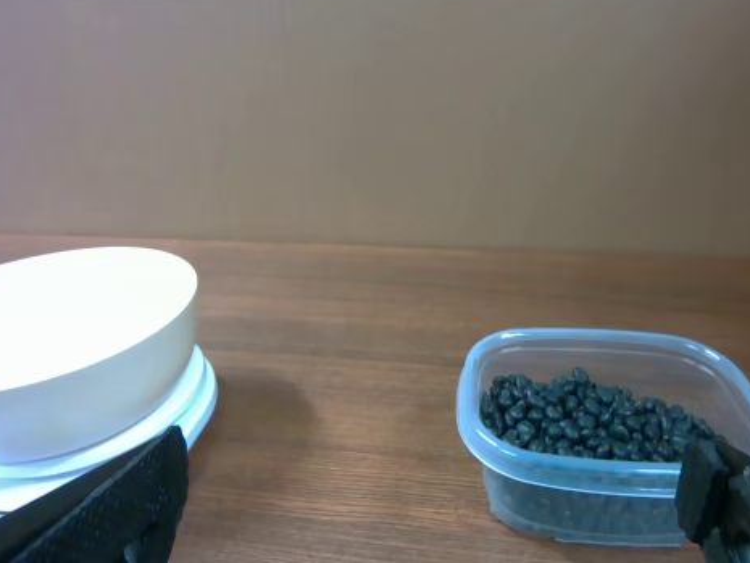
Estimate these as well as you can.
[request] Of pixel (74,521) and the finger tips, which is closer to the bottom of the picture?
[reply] pixel (74,521)
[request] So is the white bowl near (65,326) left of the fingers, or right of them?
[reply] left
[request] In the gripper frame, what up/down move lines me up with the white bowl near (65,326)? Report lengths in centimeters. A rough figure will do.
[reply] down 12 cm
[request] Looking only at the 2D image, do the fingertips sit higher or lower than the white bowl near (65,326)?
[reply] lower
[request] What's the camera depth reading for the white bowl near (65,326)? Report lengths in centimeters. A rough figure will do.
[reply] 36 cm
